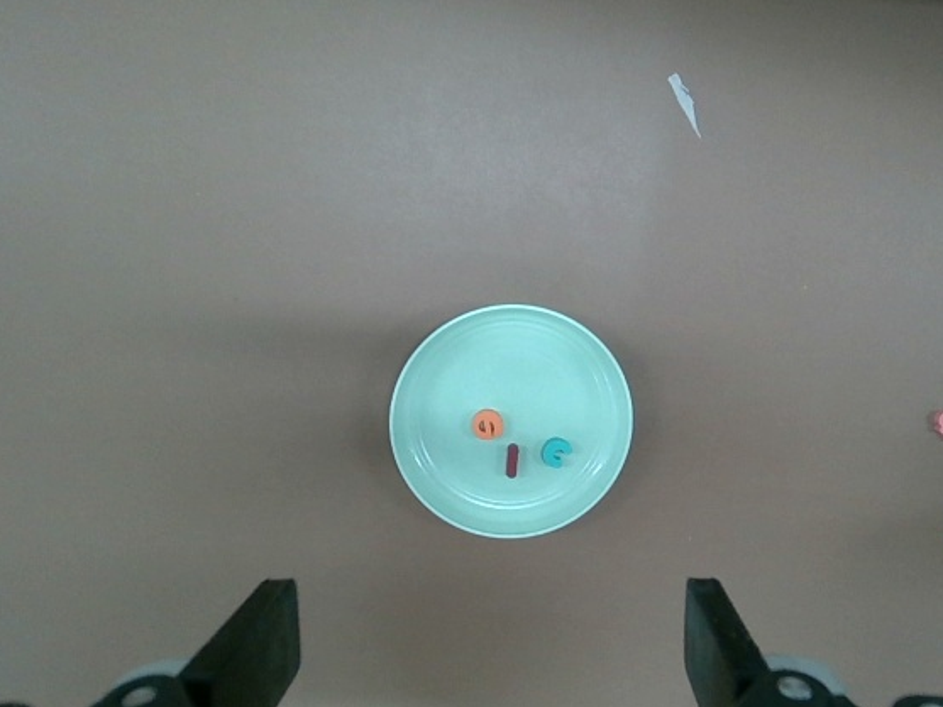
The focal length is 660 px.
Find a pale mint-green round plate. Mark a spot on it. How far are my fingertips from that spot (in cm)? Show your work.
Where the fingertips would meet: at (494, 593), depth ≈ 16.4 cm
Pale mint-green round plate: at (523, 362), depth ≈ 54.8 cm
Forward = object depth - fingertip depth = 54.8 - 16.4 = 38.4 cm
Right of the fingertips ≈ 0.1 cm
Down from the fingertips ≈ -4.8 cm
Straight-line distance = sqrt(forward^2 + right^2 + down^2) = sqrt(38.4^2 + 0.1^2 + (-4.8)^2) = 38.7 cm
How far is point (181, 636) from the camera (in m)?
0.565
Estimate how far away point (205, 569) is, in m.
0.557
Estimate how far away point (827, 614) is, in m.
0.618
